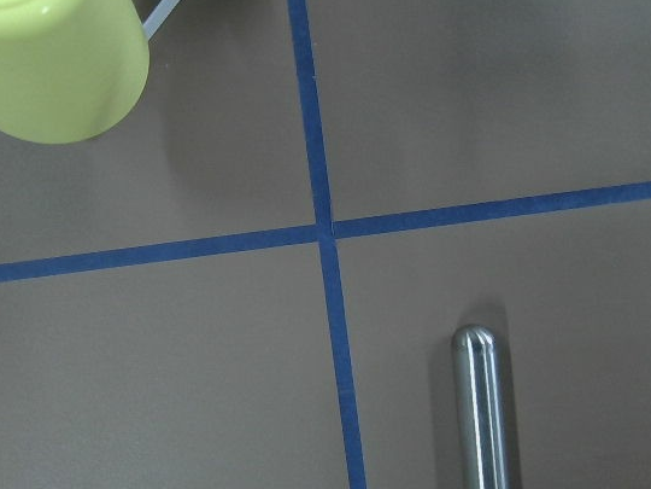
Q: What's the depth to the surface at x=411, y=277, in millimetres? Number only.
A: 316
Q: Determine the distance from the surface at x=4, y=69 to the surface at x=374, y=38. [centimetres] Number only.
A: 19.2
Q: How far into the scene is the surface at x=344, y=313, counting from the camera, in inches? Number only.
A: 12.5
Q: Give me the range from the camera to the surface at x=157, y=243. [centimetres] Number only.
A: 31.2
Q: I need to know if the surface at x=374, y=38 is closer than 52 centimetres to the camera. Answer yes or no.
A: yes
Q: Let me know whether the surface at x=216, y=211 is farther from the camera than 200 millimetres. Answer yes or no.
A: yes
